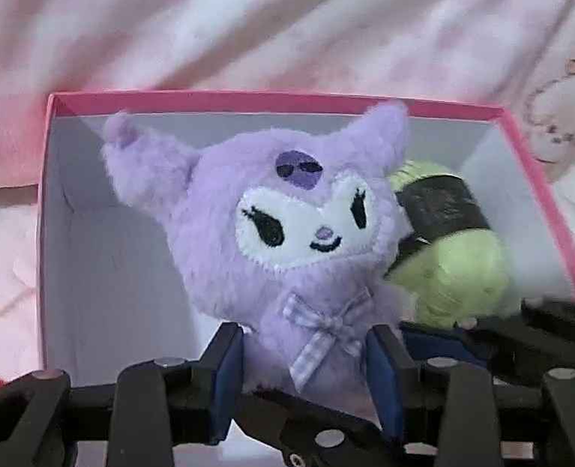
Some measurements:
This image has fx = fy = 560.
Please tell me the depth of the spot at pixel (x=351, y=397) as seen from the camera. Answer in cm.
14.9
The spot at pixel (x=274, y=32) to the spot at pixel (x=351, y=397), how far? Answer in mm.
219
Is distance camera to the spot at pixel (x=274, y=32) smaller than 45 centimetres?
Yes.
